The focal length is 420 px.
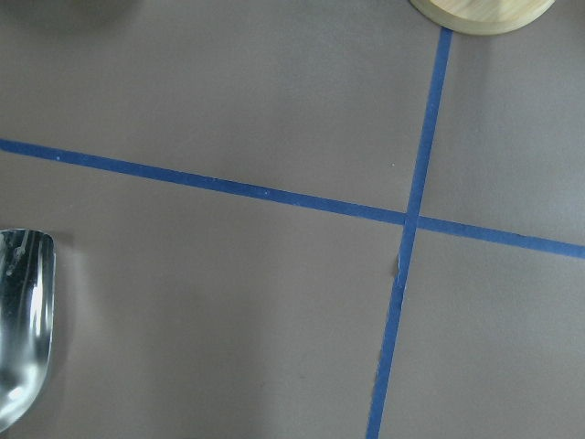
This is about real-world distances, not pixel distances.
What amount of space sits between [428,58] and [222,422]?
33.5 cm

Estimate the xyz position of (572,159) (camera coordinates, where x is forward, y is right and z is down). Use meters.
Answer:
(0.340, 0.225, -0.047)

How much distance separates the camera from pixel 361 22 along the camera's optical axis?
0.342 metres

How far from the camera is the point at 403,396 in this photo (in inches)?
13.24

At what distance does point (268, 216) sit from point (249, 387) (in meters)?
0.137

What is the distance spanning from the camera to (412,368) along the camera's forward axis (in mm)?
337

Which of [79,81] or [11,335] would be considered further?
[79,81]

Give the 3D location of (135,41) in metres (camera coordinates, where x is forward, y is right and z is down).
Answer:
(0.341, -0.128, -0.143)

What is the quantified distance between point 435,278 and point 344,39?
20.6 cm

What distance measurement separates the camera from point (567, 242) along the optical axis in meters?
0.339

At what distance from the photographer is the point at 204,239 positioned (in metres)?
0.339

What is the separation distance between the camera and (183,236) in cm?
33.9

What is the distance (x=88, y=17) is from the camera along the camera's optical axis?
342 millimetres

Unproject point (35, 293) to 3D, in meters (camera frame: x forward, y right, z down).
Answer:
(0.323, -0.198, 0.057)

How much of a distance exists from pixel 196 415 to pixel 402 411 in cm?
16.4

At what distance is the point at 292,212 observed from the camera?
339mm

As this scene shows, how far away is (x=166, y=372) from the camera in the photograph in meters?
0.337

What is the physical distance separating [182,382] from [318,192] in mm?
187

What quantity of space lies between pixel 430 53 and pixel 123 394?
1.208 ft
